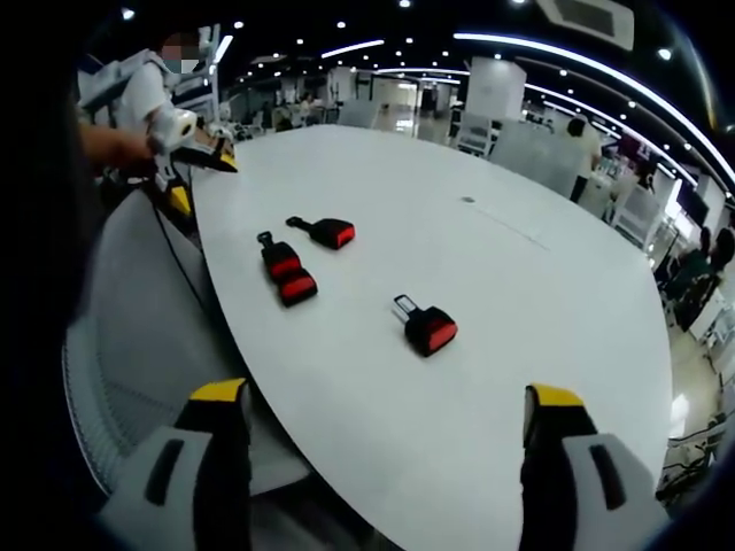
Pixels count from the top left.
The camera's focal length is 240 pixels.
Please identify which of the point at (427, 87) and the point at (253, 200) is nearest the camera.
point at (253, 200)
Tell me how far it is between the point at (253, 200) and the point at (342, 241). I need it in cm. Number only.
34.5
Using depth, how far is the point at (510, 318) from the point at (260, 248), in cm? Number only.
43.5
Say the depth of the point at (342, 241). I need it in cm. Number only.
40.8
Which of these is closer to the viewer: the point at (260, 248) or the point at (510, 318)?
point at (510, 318)
